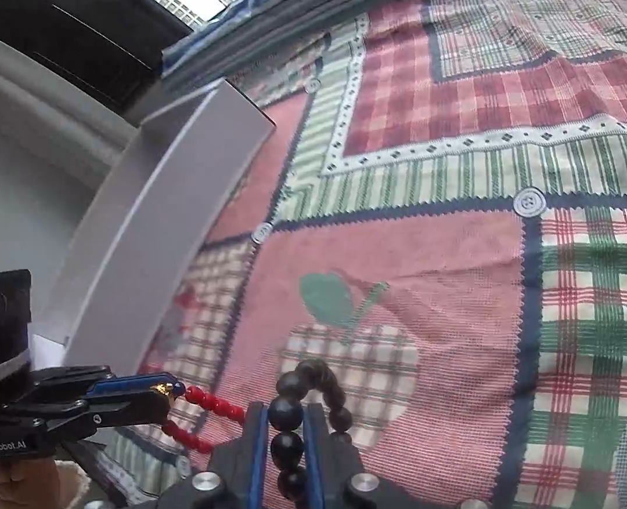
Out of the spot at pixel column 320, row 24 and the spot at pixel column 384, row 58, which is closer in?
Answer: spot at pixel column 384, row 58
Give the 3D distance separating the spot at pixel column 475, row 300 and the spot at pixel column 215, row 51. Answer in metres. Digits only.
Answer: 0.72
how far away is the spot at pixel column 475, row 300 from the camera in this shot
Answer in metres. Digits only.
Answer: 0.20
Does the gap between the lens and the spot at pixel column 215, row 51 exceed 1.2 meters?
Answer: no
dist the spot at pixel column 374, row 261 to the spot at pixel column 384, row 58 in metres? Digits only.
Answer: 0.30
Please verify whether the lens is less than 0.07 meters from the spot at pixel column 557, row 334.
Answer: no
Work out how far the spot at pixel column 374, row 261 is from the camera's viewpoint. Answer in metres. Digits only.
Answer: 0.26
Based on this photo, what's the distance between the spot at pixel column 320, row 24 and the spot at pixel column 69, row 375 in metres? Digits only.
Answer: 0.63
